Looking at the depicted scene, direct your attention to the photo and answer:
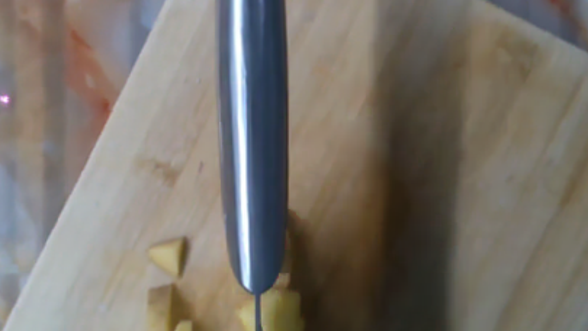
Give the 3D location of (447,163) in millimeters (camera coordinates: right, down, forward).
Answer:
(68, -1, 295)

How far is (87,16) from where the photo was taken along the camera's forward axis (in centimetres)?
30.2

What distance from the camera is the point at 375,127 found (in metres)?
0.29

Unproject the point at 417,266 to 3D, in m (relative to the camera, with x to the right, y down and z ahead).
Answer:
(0.055, 0.045, 0.296)

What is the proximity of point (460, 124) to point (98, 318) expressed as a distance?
183mm

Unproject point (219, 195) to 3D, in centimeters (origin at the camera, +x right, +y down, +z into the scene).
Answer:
(-3.3, 1.3, 28.9)

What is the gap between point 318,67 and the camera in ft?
0.95

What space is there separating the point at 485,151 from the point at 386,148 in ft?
0.14

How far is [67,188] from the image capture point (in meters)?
0.30

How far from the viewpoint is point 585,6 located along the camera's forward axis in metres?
0.31

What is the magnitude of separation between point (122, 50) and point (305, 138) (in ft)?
0.31

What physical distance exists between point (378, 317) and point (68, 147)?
0.532ft

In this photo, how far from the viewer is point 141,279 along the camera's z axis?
0.948 ft

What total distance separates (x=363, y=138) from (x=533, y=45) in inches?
3.34

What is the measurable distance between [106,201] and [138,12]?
0.09m

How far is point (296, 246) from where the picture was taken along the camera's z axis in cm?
29.3

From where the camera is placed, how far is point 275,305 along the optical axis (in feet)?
0.93

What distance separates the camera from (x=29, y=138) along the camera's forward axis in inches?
11.88
